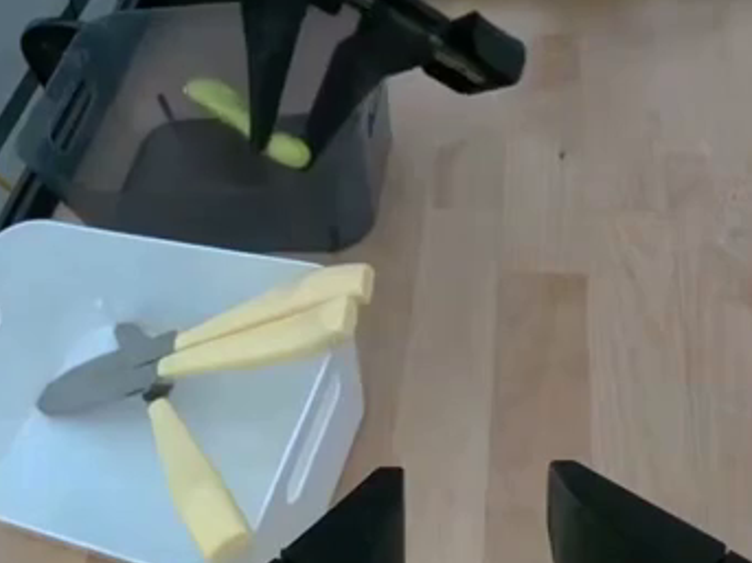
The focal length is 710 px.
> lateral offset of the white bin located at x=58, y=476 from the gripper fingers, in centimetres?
Around 18.7 centimetres left.
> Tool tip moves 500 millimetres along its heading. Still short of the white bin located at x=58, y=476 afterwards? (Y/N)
N
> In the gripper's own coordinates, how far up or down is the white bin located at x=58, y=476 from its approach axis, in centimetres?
It's 12.2 centimetres down.
